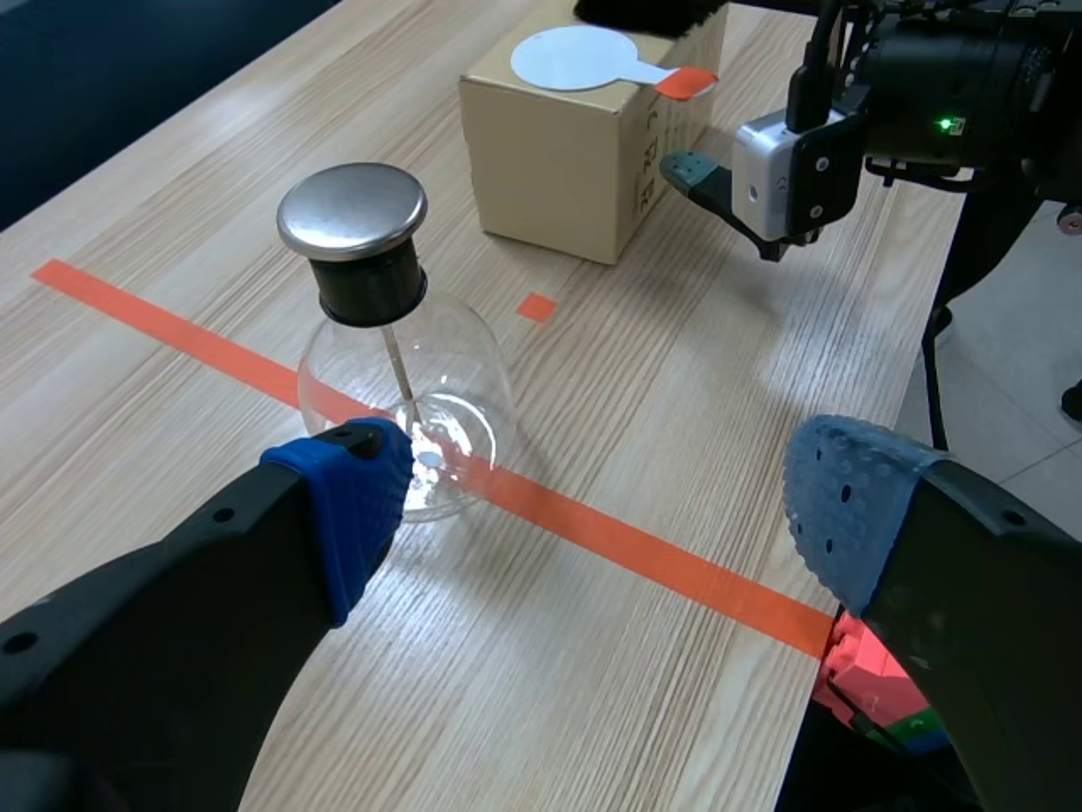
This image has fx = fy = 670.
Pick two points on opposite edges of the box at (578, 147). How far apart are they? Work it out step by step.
True size ≈ 14.1 cm
Endpoints: (466, 73), (656, 199)
Size in the image = √((656 - 466)² + (199 - 73)²) = 228 px
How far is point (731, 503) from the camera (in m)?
0.316
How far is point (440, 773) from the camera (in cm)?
25.7
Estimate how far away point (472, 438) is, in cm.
32.0
